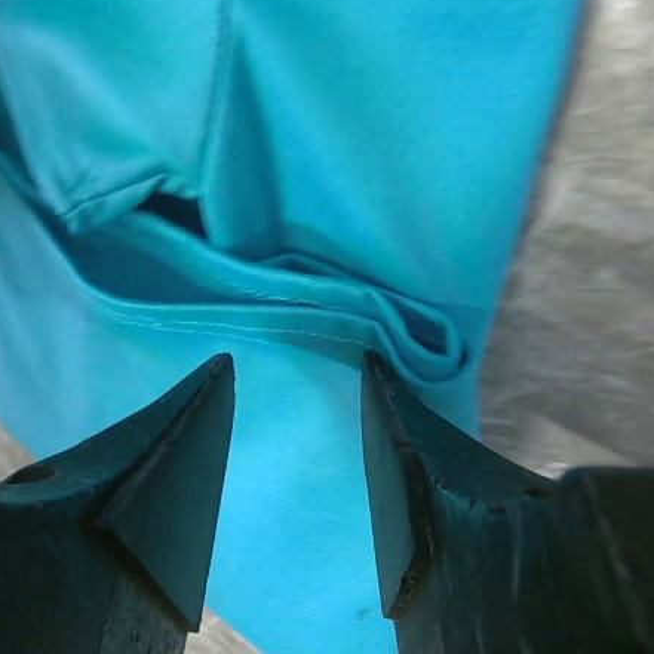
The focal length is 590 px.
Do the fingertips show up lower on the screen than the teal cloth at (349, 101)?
Yes.

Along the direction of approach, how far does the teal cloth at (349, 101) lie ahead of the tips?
3.3 centimeters.

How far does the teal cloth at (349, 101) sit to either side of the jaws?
Right: 1.2 centimeters.

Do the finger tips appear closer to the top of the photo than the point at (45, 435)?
Yes.

